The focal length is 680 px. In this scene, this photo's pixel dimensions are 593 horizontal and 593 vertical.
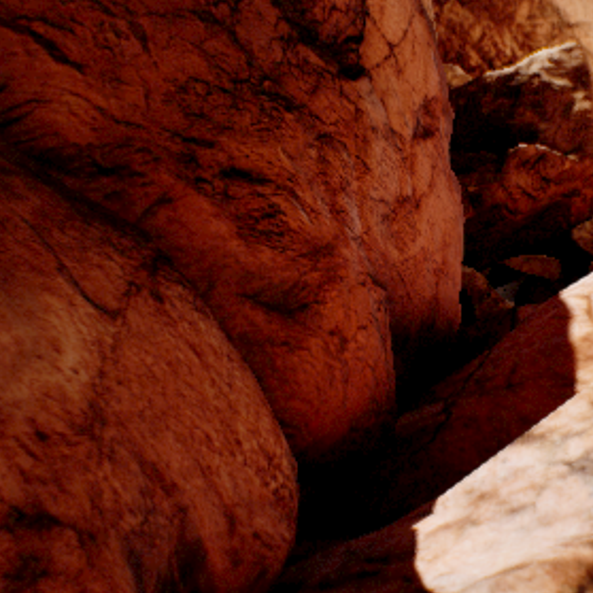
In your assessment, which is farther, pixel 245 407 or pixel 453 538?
pixel 245 407

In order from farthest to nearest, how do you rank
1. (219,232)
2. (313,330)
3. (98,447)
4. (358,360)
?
(358,360), (313,330), (219,232), (98,447)

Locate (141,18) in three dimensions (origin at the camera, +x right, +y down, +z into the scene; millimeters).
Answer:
(-2771, -5217, 13128)

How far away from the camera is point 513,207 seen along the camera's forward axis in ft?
111

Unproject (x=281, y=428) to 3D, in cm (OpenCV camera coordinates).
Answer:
(-14, 201, 1082)

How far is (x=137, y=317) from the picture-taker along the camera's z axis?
863cm

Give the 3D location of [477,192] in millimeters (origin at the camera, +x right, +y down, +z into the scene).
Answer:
(9381, -5396, 33653)

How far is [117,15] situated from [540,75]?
1138 inches

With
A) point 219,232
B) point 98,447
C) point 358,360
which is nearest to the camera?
point 98,447

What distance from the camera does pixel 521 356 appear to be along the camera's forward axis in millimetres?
13816

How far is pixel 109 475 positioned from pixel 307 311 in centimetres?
532

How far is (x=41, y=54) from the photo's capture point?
1116cm

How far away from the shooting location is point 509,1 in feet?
153

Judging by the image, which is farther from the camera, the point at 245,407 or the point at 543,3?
the point at 543,3

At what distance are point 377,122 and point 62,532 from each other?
12881mm

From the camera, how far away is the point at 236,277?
34.4ft

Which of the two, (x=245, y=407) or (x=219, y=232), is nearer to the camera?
(x=245, y=407)

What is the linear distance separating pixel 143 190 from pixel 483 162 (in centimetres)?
2730

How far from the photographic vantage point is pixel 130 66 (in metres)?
12.2

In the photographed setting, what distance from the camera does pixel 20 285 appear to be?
745 centimetres

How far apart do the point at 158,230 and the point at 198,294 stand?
1081 mm

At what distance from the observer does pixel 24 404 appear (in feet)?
20.9

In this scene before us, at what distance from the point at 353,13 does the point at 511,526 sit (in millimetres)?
13937
